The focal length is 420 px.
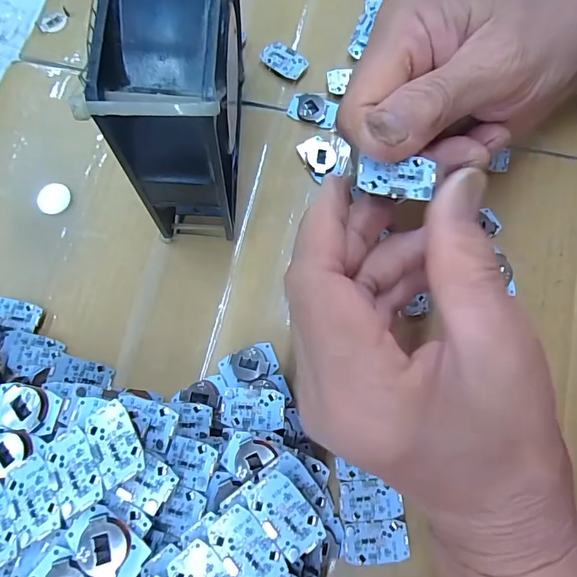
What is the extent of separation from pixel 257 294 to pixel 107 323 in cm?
8.5

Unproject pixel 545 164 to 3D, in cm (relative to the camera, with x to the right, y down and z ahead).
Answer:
(15.3, -7.3, 24.9)

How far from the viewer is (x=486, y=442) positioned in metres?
0.122

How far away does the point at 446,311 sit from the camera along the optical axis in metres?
0.138

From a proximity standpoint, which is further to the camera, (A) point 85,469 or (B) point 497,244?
(B) point 497,244

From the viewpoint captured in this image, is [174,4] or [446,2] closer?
[174,4]

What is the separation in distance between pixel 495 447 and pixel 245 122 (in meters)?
0.224

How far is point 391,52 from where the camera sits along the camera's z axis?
0.164 m

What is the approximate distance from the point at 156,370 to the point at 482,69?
20.0 cm

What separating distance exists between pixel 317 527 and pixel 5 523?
11.5cm

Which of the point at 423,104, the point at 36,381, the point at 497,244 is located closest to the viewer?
the point at 423,104

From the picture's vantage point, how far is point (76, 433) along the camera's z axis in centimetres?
16.4

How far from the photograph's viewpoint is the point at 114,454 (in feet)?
0.513

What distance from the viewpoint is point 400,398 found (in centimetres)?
11.4

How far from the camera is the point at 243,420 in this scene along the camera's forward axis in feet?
0.620

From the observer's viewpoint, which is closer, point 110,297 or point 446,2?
point 446,2

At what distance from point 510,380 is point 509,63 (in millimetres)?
113

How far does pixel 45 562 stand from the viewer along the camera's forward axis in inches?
5.95

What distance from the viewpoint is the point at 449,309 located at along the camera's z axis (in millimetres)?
137

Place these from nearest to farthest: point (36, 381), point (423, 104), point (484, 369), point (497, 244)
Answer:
point (484, 369) < point (423, 104) < point (36, 381) < point (497, 244)

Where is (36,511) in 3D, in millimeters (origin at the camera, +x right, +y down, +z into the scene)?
(-93, 83, 155)

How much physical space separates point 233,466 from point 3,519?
8.6 cm

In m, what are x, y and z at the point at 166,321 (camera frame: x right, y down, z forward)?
(-0.068, 0.018, 0.233)
